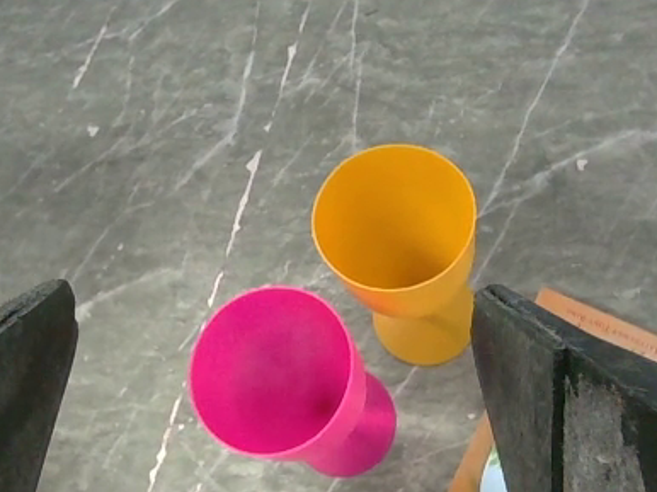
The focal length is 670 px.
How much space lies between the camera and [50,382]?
13.0 centimetres

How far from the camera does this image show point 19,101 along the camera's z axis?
2.206 feet

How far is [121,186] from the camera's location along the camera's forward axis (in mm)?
598

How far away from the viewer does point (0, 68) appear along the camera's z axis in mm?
698

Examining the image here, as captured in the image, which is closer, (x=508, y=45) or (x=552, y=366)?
(x=552, y=366)

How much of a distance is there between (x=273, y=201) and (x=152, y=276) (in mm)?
118

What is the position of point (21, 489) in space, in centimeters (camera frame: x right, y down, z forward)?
(-5.4, 4.3, 11.8)

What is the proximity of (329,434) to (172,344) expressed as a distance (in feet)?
0.779

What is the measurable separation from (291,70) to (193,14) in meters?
0.140

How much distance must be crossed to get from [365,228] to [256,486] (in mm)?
203

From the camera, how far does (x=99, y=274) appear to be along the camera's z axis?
1.856 ft

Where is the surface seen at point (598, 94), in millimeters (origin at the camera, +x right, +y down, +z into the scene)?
(210, -118, 525)

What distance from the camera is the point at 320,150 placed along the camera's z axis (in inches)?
22.14

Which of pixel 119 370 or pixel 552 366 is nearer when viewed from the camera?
pixel 552 366

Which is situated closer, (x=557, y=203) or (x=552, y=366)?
(x=552, y=366)

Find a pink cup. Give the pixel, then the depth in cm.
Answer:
(286, 382), 40.5 cm

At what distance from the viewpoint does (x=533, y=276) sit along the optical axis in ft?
1.578

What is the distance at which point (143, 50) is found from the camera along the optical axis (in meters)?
0.658

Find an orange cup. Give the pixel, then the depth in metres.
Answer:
[397,246], 0.424 metres
